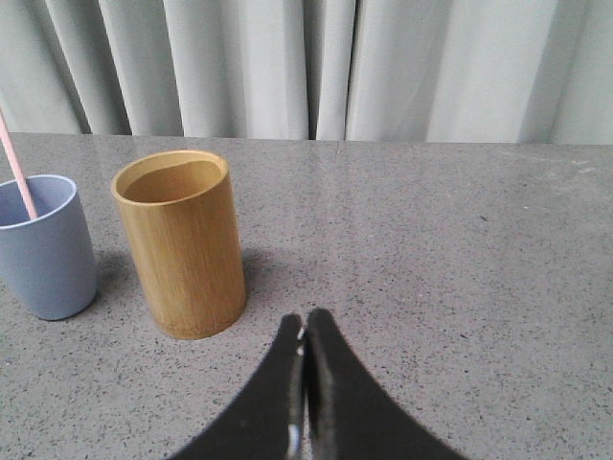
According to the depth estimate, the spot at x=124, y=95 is 69.3 cm from the camera.
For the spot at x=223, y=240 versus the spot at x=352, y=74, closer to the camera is the spot at x=223, y=240.
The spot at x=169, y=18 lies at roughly 61.8 cm from the camera.
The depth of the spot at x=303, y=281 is 43.0 cm.
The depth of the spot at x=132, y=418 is 32.1 cm.
